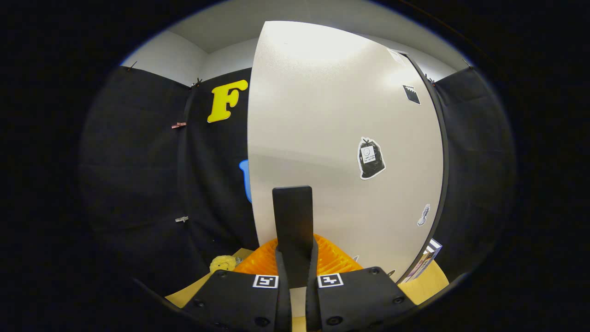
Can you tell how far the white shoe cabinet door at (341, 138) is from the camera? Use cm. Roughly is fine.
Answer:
15
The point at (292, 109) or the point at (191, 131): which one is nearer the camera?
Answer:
point at (292, 109)
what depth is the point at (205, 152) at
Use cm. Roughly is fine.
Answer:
52
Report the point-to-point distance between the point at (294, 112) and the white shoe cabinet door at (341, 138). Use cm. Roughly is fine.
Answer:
6
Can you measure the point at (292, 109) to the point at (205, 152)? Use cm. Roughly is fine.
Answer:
53
